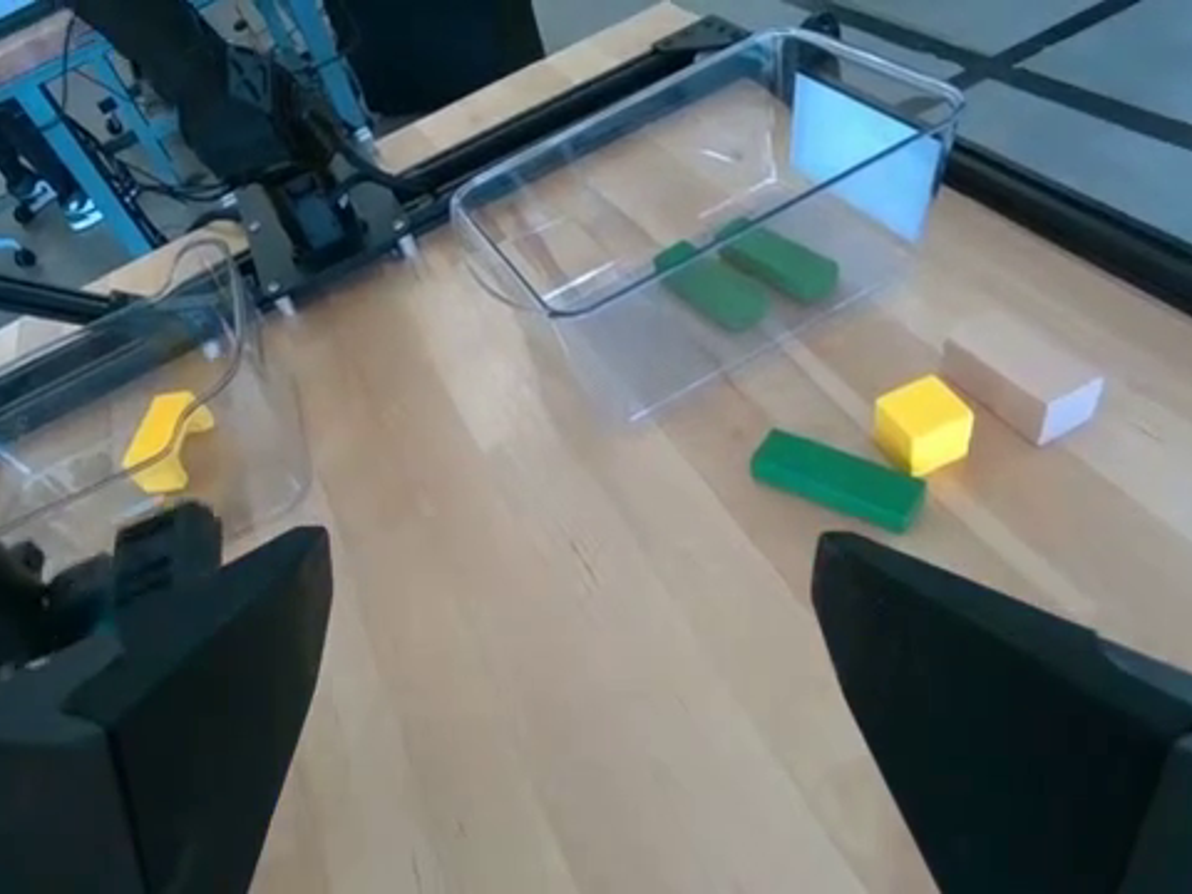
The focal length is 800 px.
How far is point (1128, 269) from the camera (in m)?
0.400
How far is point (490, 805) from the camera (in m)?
0.328
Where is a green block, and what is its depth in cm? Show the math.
Pixel: (853, 485)
Opposite edges: (758, 451), (916, 509)
Apparent size = √((916 - 758)² + (509 - 451)²) = 168 px
Real size ≈ 7.3 cm
Depth = focal length · real size / apparent size = 800 · 7.3 / 168 = 34.8 cm
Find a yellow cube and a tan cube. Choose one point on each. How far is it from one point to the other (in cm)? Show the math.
Yellow cube: at (920, 413), depth ≈ 36.1 cm
Tan cube: at (1019, 373), depth ≈ 36.0 cm
Offset across the image ≈ 4.9 cm
Depth offset = 36.1 - 36.0 = 0.1 cm
Total distance = √(offset across the image² + depth offset²) = √(4.9² + 0.1²) = 4.9 cm
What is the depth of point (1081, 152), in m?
1.556
